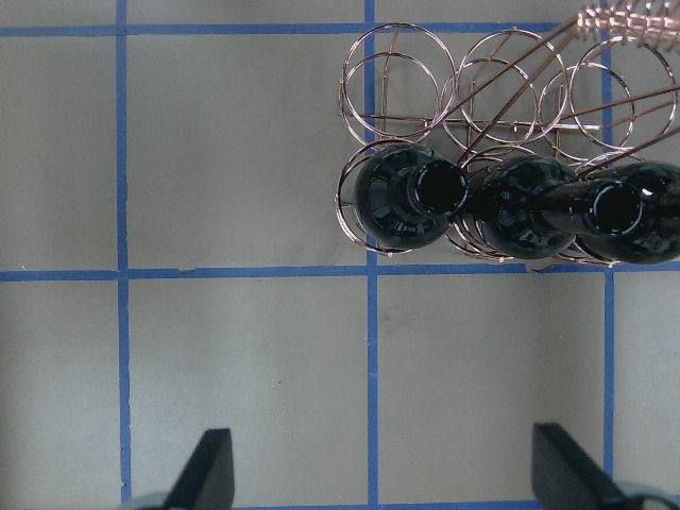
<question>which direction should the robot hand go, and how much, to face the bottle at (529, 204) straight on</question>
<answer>right 10.5 cm / up 7.6 cm</answer>
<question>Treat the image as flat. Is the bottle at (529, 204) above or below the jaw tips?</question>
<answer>above</answer>
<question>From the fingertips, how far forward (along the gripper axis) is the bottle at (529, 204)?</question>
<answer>around 15.5 cm</answer>
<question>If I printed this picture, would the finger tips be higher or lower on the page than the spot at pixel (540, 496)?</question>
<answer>higher</answer>
